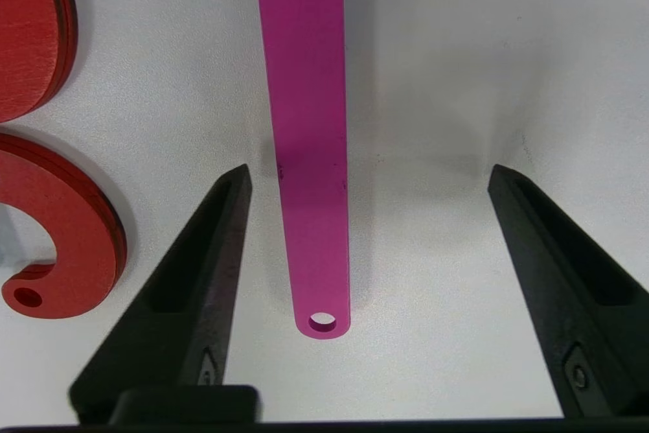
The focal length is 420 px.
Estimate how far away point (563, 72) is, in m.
0.113
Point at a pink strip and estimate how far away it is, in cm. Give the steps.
Pixel: (311, 148)
Edges: (275, 153), (346, 151)
Apparent size = sqrt((346 - 275)^2 + (153 - 151)^2) = 71 px
True size ≈ 2.0 cm
Depth = focal length * true size / apparent size = 420 * 2.0 / 71 = 11.8 cm
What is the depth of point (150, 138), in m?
0.126
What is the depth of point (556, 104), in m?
0.117
